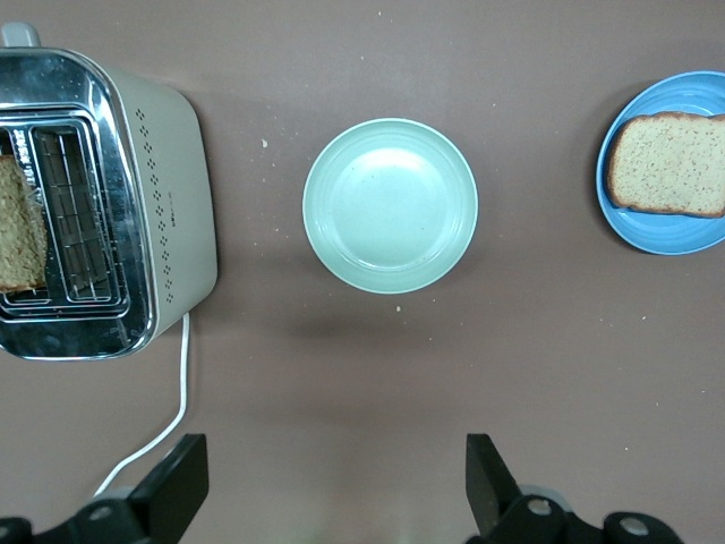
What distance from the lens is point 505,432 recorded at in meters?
0.598

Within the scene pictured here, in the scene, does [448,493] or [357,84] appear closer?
[357,84]

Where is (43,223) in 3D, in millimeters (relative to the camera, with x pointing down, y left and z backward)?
(-43, 259, -348)

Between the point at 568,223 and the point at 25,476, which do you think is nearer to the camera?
the point at 568,223

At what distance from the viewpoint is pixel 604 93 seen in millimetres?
489

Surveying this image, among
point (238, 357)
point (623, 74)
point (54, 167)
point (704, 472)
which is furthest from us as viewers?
point (704, 472)

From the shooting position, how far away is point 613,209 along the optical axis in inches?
19.98

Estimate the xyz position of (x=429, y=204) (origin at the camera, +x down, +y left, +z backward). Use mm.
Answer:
(-85, -74, -514)

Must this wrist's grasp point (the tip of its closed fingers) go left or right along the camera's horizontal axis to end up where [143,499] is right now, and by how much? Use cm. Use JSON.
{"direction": "left", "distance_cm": 4.8}

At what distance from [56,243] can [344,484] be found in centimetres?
47.4

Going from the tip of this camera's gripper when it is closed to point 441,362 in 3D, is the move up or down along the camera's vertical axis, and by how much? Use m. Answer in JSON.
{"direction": "down", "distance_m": 0.049}

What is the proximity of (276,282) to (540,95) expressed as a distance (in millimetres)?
377

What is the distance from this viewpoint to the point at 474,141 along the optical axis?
1.650ft

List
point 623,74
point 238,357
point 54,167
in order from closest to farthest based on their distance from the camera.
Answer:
point 54,167
point 623,74
point 238,357

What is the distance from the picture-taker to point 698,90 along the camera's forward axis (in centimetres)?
47.8

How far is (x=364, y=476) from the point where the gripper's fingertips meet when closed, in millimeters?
503

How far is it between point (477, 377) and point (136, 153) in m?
0.464

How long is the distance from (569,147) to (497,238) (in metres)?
0.130

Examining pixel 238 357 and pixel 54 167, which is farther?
pixel 238 357

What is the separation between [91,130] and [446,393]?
0.485 meters

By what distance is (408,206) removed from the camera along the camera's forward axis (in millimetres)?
516

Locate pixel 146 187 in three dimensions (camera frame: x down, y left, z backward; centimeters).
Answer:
(-7.3, 18.1, -35.8)

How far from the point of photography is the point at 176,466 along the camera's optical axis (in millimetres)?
126

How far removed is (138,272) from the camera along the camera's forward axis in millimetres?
359

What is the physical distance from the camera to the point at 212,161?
1.672 ft

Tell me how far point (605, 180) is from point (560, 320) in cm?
17.7

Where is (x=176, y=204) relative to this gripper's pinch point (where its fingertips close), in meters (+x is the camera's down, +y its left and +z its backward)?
(-0.130, 0.169, -0.247)
